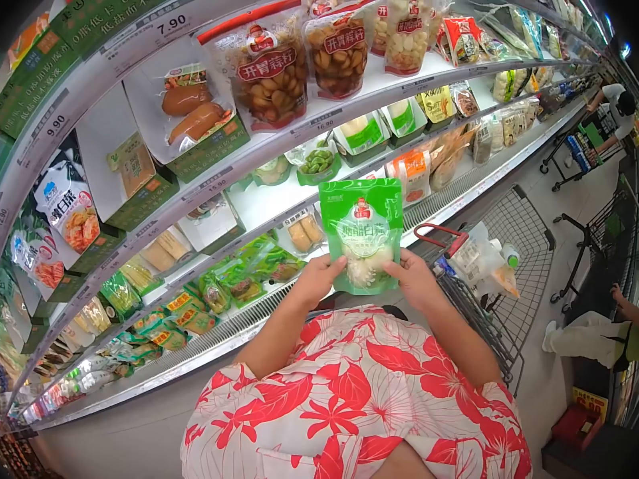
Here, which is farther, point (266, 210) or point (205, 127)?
point (266, 210)

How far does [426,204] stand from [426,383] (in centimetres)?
95.7

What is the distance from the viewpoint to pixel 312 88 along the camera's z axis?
36.5 centimetres

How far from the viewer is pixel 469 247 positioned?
2.814 ft

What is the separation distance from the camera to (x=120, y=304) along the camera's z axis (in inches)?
24.45

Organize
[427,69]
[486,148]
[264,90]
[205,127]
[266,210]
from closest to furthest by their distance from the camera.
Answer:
1. [264,90]
2. [205,127]
3. [427,69]
4. [266,210]
5. [486,148]

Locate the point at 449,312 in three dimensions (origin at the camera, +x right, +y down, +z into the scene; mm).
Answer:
(228, 125, 374)

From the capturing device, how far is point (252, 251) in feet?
2.97

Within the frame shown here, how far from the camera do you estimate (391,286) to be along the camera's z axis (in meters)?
0.44

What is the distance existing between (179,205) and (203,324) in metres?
0.74

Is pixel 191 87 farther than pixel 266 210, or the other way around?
pixel 266 210

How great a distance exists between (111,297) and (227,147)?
0.71m

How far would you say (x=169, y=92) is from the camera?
356mm

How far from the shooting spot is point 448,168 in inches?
34.83

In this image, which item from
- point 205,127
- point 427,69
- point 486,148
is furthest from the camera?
point 486,148

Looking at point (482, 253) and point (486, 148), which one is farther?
point (486, 148)

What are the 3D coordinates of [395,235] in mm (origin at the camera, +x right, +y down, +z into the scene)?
(136, -9, 429)

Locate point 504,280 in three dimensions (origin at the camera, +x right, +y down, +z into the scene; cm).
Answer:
(79.1, 16.1, 81.8)

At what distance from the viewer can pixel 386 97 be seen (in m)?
0.41

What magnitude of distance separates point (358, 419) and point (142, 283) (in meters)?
0.77

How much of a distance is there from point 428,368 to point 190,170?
45.9 centimetres

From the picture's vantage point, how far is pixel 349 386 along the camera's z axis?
225 millimetres

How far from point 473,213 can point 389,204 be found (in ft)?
3.99
